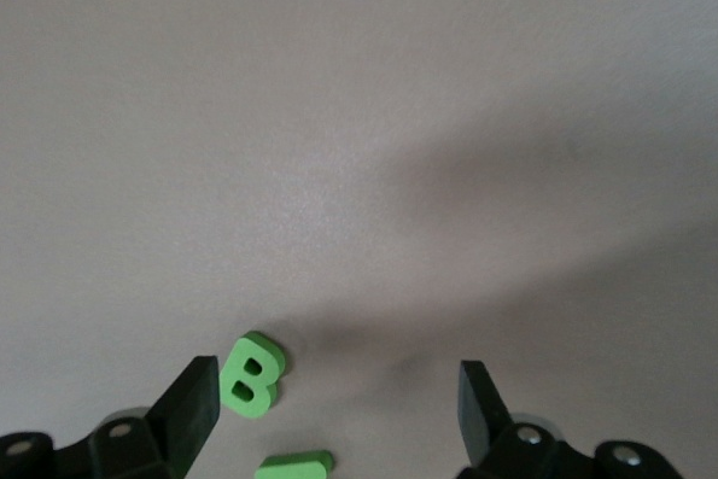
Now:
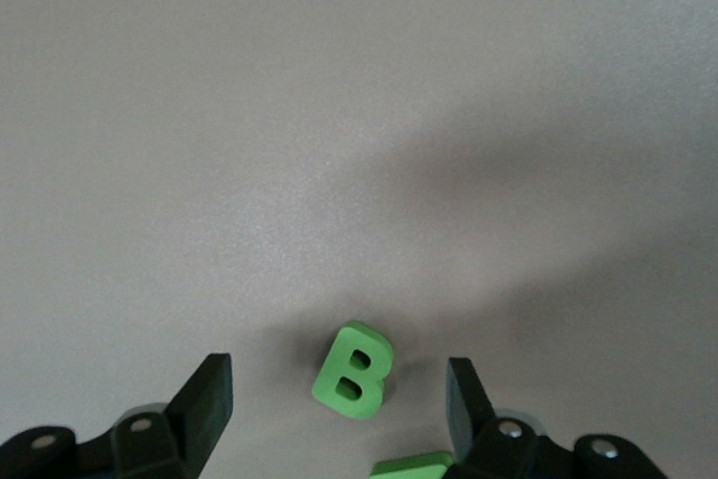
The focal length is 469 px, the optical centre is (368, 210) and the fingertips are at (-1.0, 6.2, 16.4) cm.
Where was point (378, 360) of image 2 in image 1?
[268, 368]
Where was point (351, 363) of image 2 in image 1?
[246, 369]
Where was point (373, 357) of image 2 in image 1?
[264, 365]
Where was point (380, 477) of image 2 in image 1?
[266, 470]
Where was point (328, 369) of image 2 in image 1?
[226, 373]
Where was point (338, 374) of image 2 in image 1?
[234, 378]
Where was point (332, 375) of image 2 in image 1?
[229, 379]
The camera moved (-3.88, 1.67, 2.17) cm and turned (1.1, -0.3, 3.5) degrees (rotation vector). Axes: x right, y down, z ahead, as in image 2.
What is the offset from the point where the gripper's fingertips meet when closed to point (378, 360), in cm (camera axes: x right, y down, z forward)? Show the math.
Match in image 1: (268, 368)
Lens distortion: small
Without the rotation = (268, 368) rotated by (-1.1, 0.3, -3.5) degrees = (280, 384)
Disparity in x = 280 − 378 = -98 px
Pixels from centre = 280 − 368 = -88 px
Depth = (focal length × move right − pixels from centre × move ahead) ÷ disparity = (469 × (-3.88) − (-88) × 2.17) ÷ (-98) = (-1819.72 − (-190.96)) ÷ (-98) = -1628.76 ÷ (-98) = 16.6 cm
Right of the camera = (x − centre x) × depth ÷ focal length = (378 − 368) × 16.6 ÷ 469 = 0.4 cm
Down from the camera = (y − centre y) × depth ÷ focal length = (360 − 210) × 16.6 ÷ 469 = 5.3 cm
Offset = (right, down, depth) − fingertips = (0.4, 5.3, 16.6) − (-1.0, 6.2, 16.4) = (1.4, -0.9, 0.2) cm
Would the fingertips close on that exact spot? yes
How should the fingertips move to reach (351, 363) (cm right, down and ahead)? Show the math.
Match in image 1: (246, 369)
Lens distortion: small
Without the rotation = (246, 369) rotated by (-1.1, 0.3, -3.5) degrees = (258, 386)
Disparity in x = 258 − 351 = -93 px
Pixels from centre = 258 − 368 = -110 px
Depth = (focal length × move right − pixels from centre × move ahead) ÷ disparity = (469 × (-3.88) − (-110) × 2.17) ÷ (-93) = (-1819.72 − (-238.7)) ÷ (-93) = -1581.02 ÷ (-93) = 17.0 cm
Right of the camera = (x − centre x) × depth ÷ focal length = (351 − 368) × 17.0 ÷ 469 = -0.6 cm
Down from the camera = (y − centre y) × depth ÷ focal length = (363 − 210) × 17.0 ÷ 469 = 5.5 cm
Offset = (right, down, depth) − fingertips = (-0.6, 5.5, 17.0) − (-1.0, 6.2, 16.4) = (0.4, -0.7, 0.6) cm
Would the fingertips close on that exact spot? maybe
